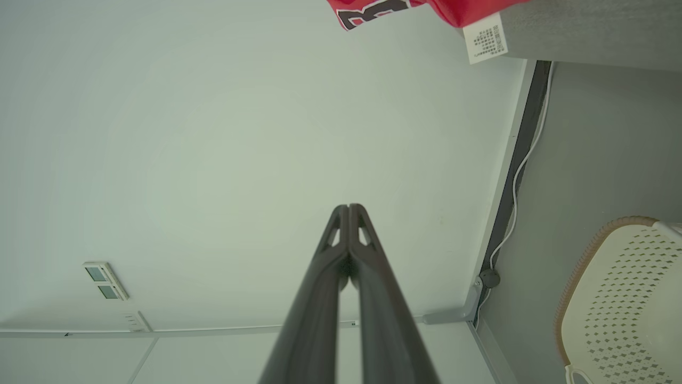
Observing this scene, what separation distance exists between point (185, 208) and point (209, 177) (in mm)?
118

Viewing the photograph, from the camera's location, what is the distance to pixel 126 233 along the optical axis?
69.4cm

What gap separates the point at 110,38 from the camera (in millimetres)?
481

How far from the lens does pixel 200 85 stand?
0.532m

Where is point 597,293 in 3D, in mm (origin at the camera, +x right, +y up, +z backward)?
(396, -157, -387)

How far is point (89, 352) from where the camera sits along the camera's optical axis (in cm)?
83.0

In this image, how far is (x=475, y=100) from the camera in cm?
57.7

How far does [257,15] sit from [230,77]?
12.7cm

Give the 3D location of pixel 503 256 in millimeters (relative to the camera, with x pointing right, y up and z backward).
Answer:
(469, -190, -749)

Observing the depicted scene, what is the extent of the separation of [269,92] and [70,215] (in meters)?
0.633

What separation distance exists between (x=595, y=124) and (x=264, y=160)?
660 mm

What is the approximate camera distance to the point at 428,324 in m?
0.866

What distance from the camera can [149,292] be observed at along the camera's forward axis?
0.797 m

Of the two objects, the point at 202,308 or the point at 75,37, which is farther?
the point at 202,308

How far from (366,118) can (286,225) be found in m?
0.347

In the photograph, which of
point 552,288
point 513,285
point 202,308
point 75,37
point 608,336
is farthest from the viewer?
point 202,308

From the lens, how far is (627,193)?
0.408 m

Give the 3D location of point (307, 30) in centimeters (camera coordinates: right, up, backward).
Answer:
(-6.3, 30.5, -49.3)

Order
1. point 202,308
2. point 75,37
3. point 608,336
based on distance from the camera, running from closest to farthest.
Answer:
point 608,336
point 75,37
point 202,308

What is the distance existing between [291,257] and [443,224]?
17.31 inches

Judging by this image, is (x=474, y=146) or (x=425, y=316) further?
(x=425, y=316)

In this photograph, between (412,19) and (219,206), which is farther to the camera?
(219,206)

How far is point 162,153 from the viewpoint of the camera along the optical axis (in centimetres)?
59.4
